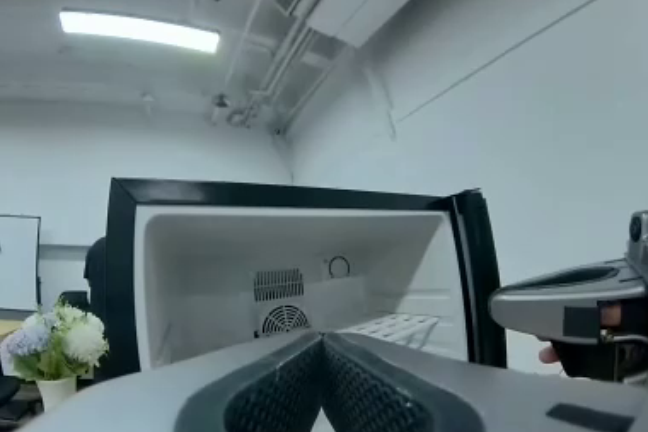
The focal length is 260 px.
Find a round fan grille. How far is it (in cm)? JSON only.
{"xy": [285, 318], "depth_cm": 39.7}
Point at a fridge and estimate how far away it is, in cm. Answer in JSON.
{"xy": [208, 265], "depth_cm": 37.6}
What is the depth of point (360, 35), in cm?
183.3
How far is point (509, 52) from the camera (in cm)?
115.5
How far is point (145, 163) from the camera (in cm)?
249.9
